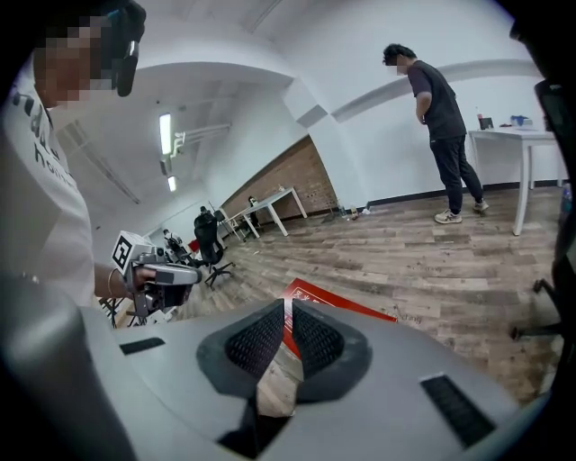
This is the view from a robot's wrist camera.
How far is the spot at column 306, row 162 away from the box at column 348, row 304? about 2.41 m
Tell me which of the spot at column 361, row 245 and the box at column 348, row 304 sits nearer to the lens. the box at column 348, row 304
From the camera, how far is the spot at column 219, row 199? about 5.10 m
I wonder if the spot at column 346, row 225 is further away from the camera than the spot at column 258, row 284. yes
the spot at column 383, row 184 further from lens than the spot at column 306, row 162 no
Checking: how far is the spot at column 255, row 194 from my camera right now? about 3.65 m
